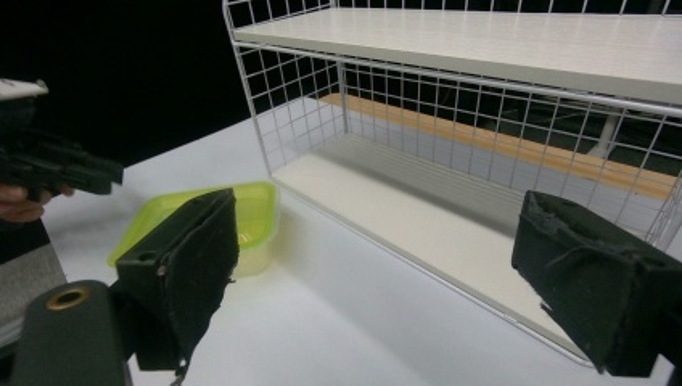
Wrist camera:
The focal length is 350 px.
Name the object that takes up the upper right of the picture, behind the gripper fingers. A white wire-mesh shelf
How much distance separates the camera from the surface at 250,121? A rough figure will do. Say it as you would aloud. Sixty-eight centimetres
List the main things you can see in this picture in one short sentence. A white wire-mesh shelf, a green plastic container, a white table, dark gripper fingers, and part of a hand by another dark gripper are in view.
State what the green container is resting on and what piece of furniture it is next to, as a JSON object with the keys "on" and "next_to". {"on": "white table", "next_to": "wire-mesh shelf"}
